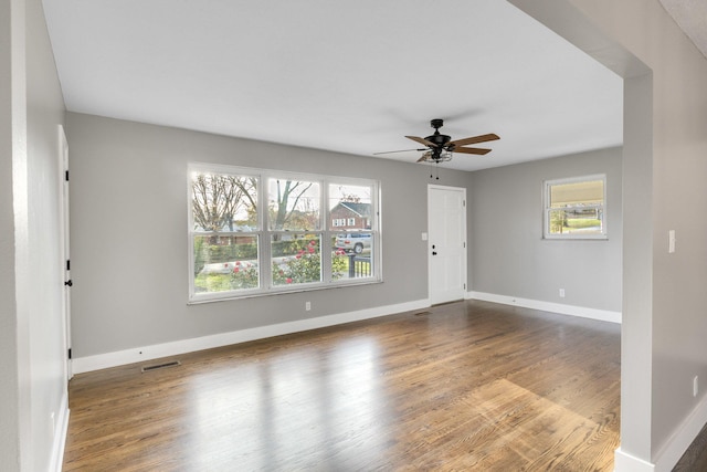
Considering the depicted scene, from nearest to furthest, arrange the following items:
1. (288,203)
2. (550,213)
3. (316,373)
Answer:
(316,373)
(288,203)
(550,213)

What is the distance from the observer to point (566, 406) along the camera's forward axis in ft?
9.04

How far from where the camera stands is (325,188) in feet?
17.0

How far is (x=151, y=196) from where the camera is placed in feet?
12.6

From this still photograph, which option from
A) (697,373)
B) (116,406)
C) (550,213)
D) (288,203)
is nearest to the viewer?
(697,373)

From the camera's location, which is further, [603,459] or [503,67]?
[503,67]

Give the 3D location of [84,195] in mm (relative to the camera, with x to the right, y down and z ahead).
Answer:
(-2574, -391, 3498)

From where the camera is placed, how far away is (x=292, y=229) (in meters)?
4.89

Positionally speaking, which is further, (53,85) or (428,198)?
(428,198)

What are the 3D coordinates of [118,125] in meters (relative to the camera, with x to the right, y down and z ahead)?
(-2.35, -1.11, 3.66)

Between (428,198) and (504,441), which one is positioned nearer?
(504,441)

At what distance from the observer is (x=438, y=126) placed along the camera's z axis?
12.4 feet

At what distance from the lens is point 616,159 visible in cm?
505

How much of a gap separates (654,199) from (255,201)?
3898 mm

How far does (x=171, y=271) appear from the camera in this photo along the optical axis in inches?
156

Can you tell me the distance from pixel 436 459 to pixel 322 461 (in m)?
0.67

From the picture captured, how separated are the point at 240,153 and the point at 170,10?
2567mm

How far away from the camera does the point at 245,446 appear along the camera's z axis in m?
2.29

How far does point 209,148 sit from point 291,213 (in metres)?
1.29

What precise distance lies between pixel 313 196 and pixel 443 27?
10.8 ft

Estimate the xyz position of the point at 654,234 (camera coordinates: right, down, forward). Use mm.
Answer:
(1489, -5, 1808)

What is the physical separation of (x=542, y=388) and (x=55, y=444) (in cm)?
341

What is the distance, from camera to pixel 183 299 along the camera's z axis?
4.02m
